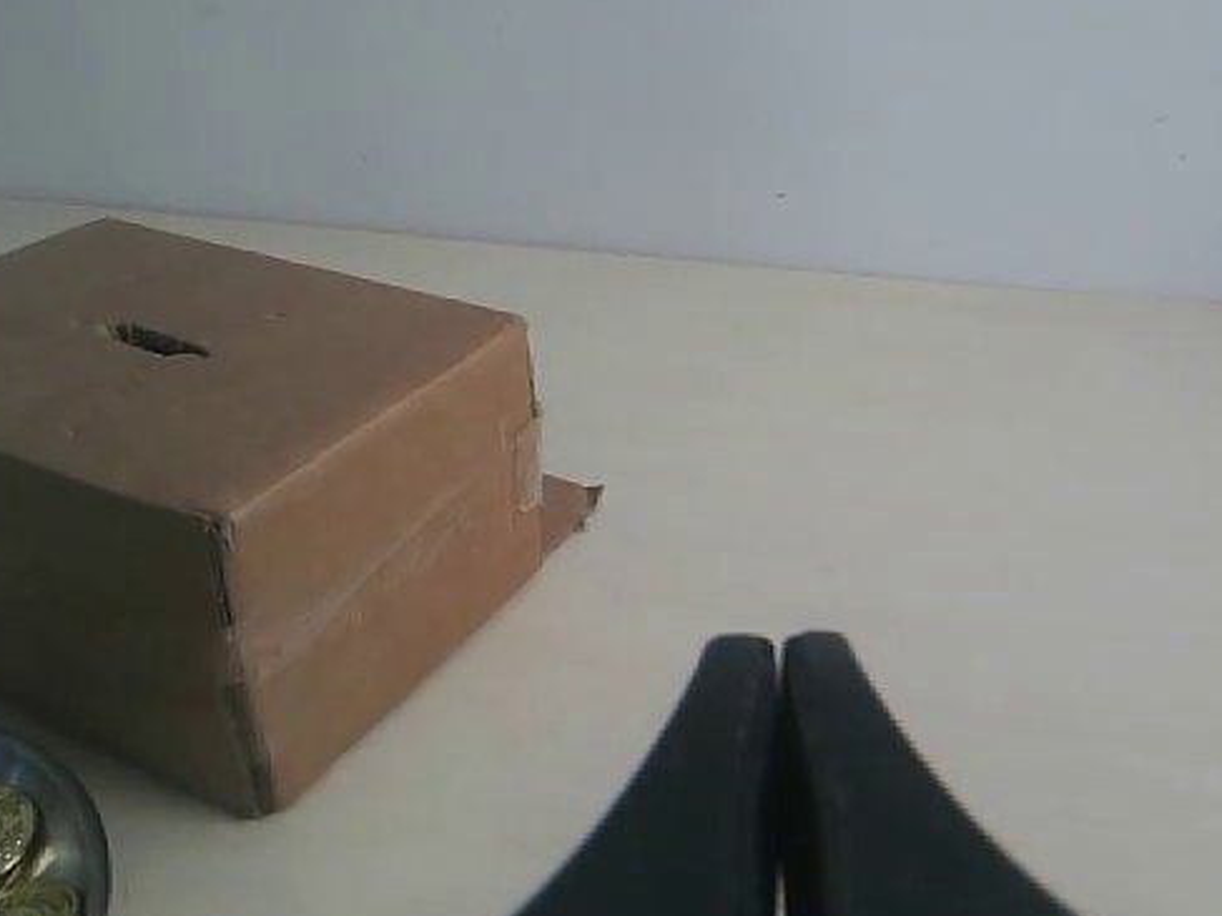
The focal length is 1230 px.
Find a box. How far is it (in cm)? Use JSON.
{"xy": [244, 510], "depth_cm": 31.6}
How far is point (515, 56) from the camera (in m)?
0.67
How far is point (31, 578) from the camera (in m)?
0.35
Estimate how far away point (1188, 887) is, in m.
0.35
